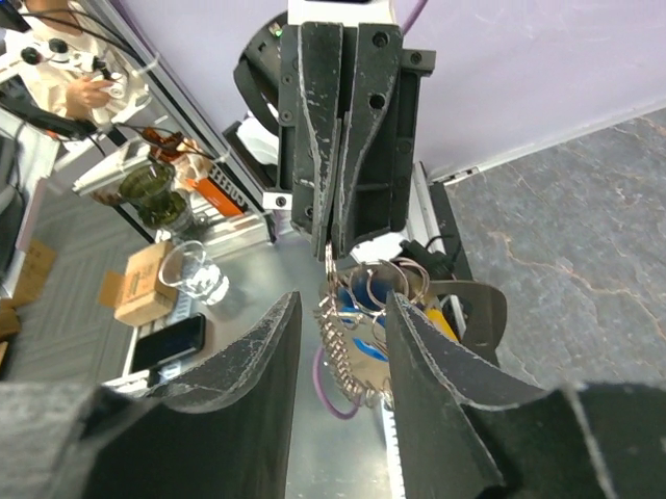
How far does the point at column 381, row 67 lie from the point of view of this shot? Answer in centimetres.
Around 20.6 cm
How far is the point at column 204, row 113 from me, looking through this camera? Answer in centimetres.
Around 70.6 cm
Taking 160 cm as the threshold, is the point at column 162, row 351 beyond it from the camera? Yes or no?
No
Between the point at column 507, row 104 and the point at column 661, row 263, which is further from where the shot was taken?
The point at column 507, row 104
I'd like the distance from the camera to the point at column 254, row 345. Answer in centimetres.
Around 10.1 cm
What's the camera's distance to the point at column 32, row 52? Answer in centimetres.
Around 54.2 cm
